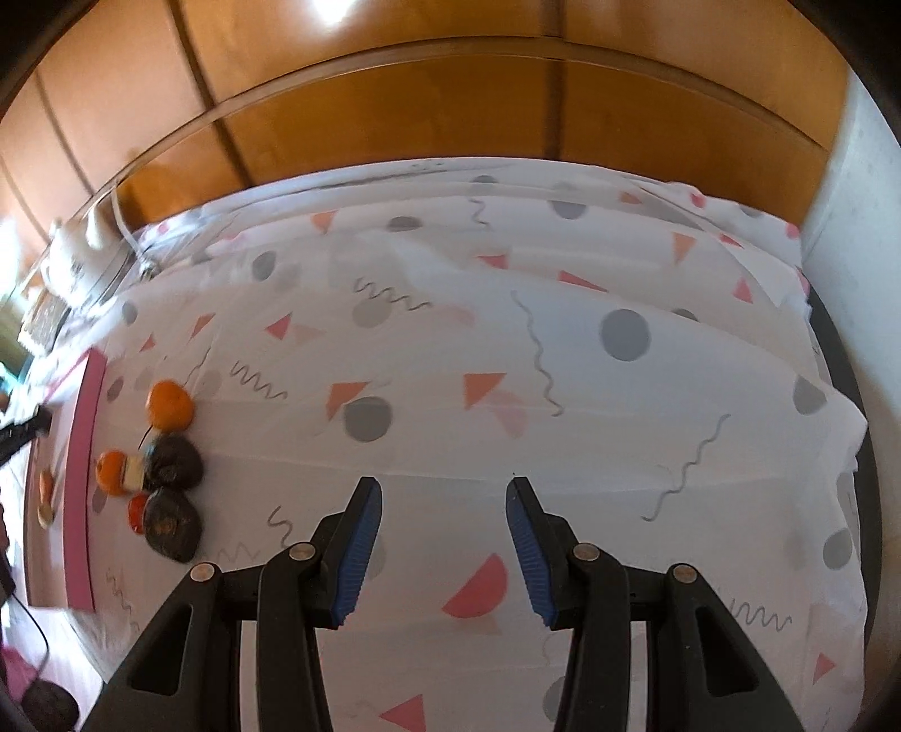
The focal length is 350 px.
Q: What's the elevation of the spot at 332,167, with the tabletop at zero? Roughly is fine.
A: About 0.03 m.
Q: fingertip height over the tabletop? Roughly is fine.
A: About 0.05 m.
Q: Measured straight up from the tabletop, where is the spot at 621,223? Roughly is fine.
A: About 0.03 m.
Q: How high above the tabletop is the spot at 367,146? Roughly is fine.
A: About 0.05 m.
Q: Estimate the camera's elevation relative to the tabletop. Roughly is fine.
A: About 0.18 m.
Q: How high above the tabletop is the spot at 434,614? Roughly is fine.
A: About 0.00 m.
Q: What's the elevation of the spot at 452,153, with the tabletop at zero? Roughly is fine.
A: About 0.03 m.
